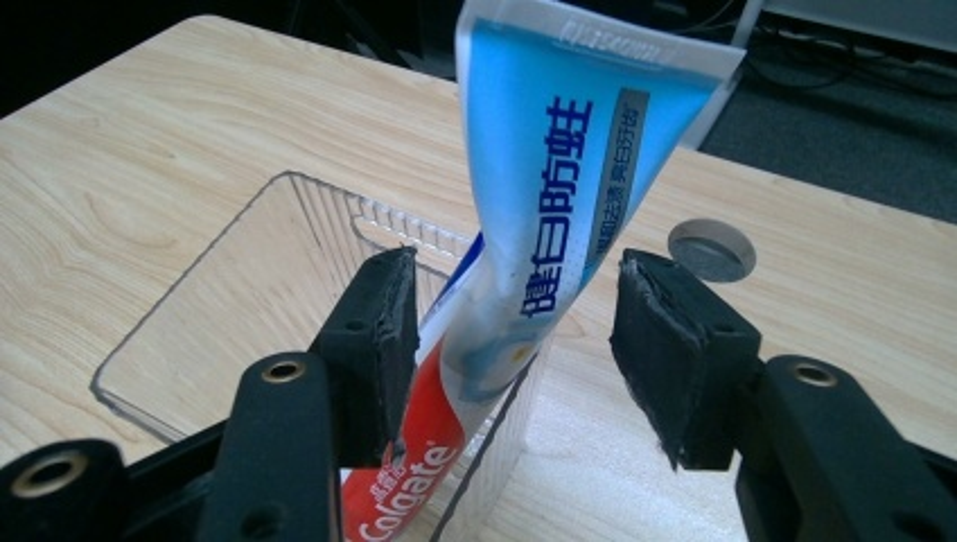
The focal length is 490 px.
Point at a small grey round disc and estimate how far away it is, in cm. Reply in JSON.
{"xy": [712, 249], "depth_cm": 29.8}
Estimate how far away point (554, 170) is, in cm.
9.1
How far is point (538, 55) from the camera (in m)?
0.082
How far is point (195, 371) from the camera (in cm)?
16.7
